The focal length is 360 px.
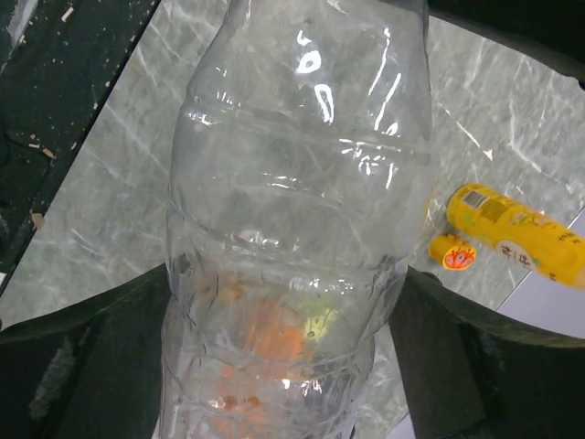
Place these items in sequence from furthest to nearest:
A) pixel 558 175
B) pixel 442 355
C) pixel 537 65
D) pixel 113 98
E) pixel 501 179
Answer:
pixel 558 175 → pixel 501 179 → pixel 537 65 → pixel 113 98 → pixel 442 355

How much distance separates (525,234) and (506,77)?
0.195 metres

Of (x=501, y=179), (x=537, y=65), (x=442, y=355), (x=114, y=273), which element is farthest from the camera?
(x=501, y=179)

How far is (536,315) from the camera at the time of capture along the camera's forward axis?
0.648m

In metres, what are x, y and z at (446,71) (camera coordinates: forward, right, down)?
(0.402, 0.166, -0.165)

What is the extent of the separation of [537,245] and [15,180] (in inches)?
19.80

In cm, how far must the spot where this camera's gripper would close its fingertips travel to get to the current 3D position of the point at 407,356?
6.1

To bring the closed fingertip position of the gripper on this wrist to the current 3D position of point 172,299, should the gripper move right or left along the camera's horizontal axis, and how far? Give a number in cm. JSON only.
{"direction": "left", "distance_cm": 3.5}

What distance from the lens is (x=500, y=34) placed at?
84 mm

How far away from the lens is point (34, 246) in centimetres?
32.1

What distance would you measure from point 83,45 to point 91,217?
0.146 meters

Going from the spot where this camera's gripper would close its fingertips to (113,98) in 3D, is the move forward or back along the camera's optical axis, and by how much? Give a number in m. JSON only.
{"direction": "forward", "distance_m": 0.145}

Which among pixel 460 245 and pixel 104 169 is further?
pixel 460 245

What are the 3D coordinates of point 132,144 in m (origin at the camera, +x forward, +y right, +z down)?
(0.315, -0.146, -0.065)

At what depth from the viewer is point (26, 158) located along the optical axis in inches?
11.24

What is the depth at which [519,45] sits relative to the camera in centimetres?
8.5

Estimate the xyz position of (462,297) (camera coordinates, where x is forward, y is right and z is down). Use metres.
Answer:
(0.096, 0.044, 0.021)

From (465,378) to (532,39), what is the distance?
76mm

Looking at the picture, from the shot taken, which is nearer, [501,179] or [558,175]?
[501,179]

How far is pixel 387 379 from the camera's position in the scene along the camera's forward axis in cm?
63.4

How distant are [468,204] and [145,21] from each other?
0.412 m

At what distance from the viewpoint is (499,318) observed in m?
0.080

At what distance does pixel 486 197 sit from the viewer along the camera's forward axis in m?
0.457

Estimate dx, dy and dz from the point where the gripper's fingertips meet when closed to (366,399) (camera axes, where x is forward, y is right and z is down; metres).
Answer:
(0.490, 0.125, 0.305)

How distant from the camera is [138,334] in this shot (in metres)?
0.096

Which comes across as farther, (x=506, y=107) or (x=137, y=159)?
(x=506, y=107)

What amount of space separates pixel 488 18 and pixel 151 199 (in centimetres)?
31.9
